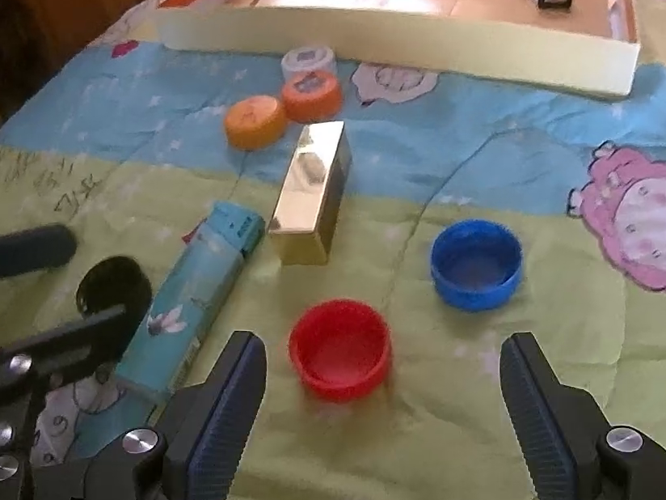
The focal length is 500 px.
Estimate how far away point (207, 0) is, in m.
0.34
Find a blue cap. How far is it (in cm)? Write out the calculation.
Pixel: (474, 255)
Opposite edges: (431, 265), (521, 265)
Apparent size = 521 − 431 = 90 px
True size ≈ 3.0 cm
Depth = focal length × true size / apparent size = 500 × 3.0 / 90 = 16.7 cm
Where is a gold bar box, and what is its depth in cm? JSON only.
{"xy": [304, 222], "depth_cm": 16.9}
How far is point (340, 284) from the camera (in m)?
0.17
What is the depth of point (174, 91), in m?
0.27
